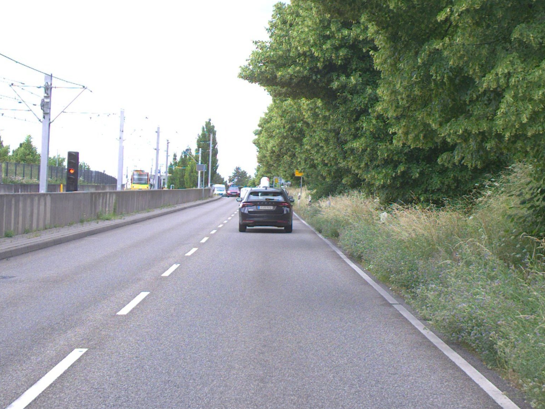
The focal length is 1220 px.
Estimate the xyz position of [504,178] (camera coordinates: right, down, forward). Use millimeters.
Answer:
(5663, -634, 29787)

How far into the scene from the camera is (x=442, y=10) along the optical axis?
56.8ft

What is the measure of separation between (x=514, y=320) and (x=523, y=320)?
77mm

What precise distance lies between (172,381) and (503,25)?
6.87 metres

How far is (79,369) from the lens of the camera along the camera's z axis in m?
10.1

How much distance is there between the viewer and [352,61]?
97.4 feet

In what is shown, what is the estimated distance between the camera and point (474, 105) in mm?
17230

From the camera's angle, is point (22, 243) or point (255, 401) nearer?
point (255, 401)

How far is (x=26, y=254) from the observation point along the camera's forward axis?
25.2m

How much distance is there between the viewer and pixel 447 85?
16.5m

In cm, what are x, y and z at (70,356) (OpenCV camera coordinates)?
(-178, 133, 1082)

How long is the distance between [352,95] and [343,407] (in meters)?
22.1

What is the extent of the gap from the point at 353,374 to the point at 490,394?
1.31 meters

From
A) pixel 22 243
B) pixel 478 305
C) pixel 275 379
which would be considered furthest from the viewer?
pixel 22 243

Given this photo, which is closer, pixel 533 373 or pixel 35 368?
pixel 533 373

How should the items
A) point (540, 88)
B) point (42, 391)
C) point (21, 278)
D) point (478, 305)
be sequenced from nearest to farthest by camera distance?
1. point (42, 391)
2. point (478, 305)
3. point (540, 88)
4. point (21, 278)

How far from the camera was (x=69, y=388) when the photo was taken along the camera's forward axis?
9097 millimetres

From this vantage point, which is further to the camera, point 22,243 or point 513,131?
point 22,243

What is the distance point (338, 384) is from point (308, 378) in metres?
0.35

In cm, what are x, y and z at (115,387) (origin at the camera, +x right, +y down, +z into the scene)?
(-118, 137, 919)

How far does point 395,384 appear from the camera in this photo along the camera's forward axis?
9691 mm

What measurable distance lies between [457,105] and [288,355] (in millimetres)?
6695

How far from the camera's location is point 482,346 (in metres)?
11.0
